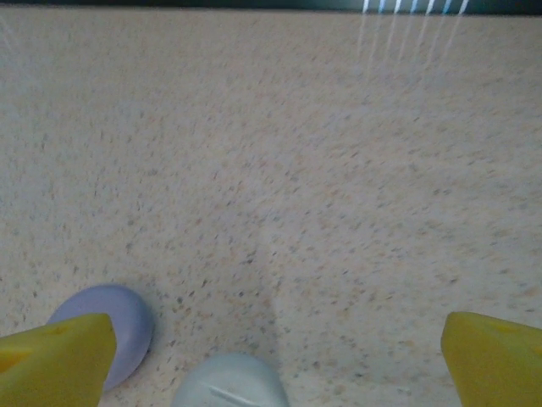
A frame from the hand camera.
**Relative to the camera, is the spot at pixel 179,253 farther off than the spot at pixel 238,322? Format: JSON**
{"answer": true}

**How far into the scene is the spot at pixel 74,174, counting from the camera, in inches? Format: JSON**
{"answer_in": 9.5}

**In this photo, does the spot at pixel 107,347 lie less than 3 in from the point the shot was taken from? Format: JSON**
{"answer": false}

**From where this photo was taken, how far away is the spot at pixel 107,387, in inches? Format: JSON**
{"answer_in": 5.7}

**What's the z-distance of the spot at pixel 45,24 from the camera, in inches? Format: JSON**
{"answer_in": 16.0}

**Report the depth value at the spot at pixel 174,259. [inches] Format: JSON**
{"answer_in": 7.6}

